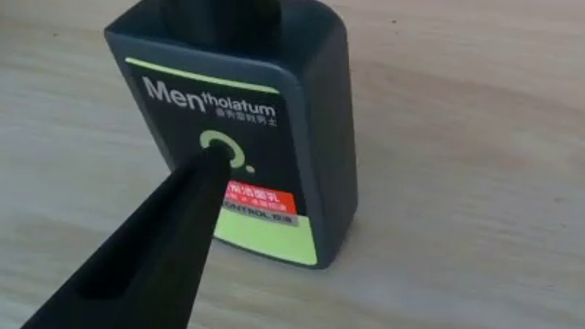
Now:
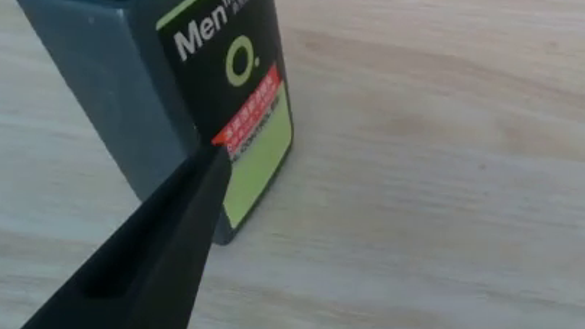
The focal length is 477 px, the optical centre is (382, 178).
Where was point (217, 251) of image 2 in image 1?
[312, 266]
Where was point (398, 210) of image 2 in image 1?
[476, 236]
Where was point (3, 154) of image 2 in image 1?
[123, 171]
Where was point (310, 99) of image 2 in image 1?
[390, 129]
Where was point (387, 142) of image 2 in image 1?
[463, 172]
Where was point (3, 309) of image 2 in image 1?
hidden
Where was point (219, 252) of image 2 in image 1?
[313, 267]
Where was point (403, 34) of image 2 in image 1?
[474, 69]
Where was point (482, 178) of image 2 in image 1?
[554, 209]
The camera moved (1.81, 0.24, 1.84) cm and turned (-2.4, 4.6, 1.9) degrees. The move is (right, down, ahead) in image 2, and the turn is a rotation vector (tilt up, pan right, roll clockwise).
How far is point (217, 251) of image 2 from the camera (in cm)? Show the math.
Match in image 1: (312, 266)
Lens distortion: small
Corrected for the turn = (312, 266) rotated by (2.4, -4.6, -1.9) degrees = (276, 250)
Disparity in x = 276 - 217 = 59 px
Pixels from centre = 276 - 382 = -106 px
Depth = (focal length × move right - pixels from centre × move ahead) / disparity = (477 × 1.81 - (-106) × 1.84) / 59 = (863.37 - (-195.04)) / 59 = 1058.41 / 59 = 17.9 cm
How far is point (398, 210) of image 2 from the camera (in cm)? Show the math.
Match in image 1: (476, 236)
Lens distortion: small
Corrected for the turn = (476, 236) rotated by (2.4, -4.6, -1.9) degrees = (438, 213)
Disparity in x = 438 - 398 = 40 px
Pixels from centre = 438 - 382 = 56 px
Depth = (focal length × move right - pixels from centre × move ahead) / disparity = (477 × 1.81 - 56 × 1.84) / 40 = (863.37 - 103.04) / 40 = 760.33 / 40 = 19.0 cm
